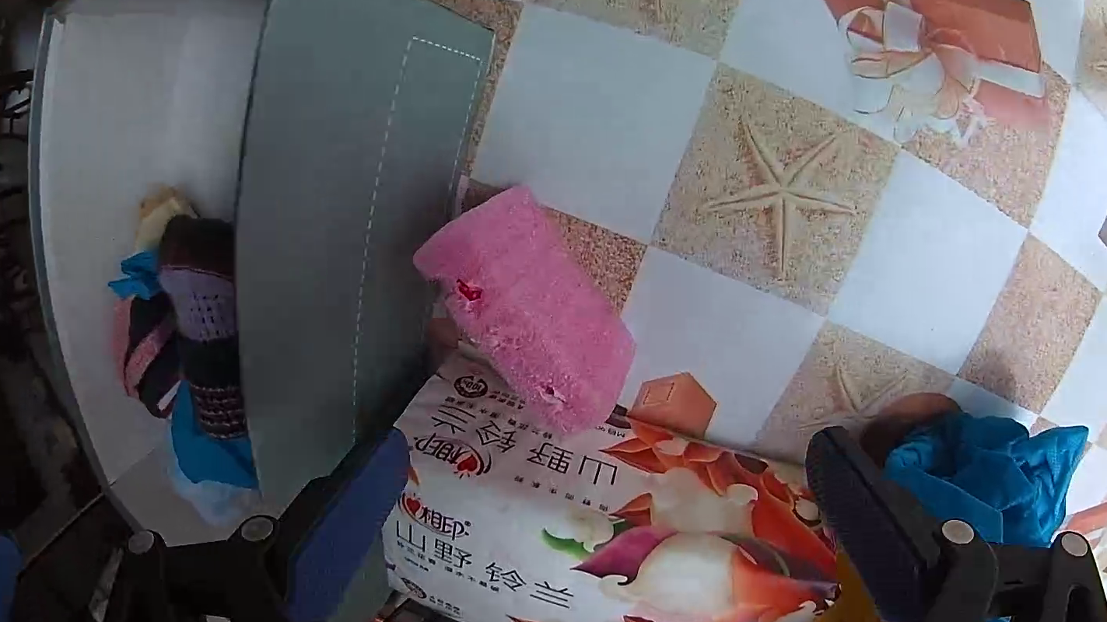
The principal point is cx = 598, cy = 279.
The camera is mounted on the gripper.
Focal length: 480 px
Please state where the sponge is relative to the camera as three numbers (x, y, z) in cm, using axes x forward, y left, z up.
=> (12.2, 2.2, -0.2)
